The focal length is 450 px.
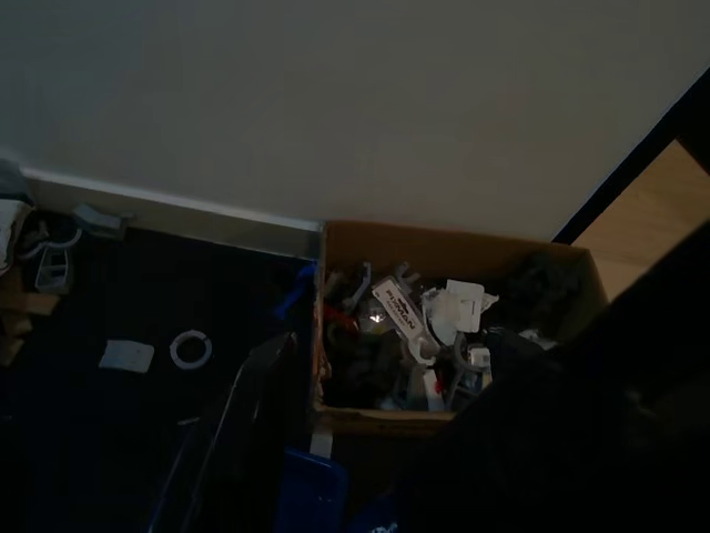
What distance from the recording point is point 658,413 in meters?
0.070

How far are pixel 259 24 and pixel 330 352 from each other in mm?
364

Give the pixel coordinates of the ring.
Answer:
(190, 351)

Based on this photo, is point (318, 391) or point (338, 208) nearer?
point (318, 391)

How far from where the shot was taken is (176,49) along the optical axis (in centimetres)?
45.3

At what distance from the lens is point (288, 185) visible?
0.598 m

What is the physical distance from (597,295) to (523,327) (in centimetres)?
10.7

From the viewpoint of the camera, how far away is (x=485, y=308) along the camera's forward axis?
2.039 ft

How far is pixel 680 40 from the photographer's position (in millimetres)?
394

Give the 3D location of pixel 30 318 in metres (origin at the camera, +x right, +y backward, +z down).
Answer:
(-0.433, -0.609, 0.078)

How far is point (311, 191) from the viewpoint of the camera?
0.603 metres

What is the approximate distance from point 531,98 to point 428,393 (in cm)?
35.4

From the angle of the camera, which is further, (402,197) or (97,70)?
(402,197)

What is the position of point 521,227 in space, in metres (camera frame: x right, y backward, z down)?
(0.231, -0.615, -0.046)

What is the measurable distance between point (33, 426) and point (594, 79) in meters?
0.726

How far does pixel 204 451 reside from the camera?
0.072 metres

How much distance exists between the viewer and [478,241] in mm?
629
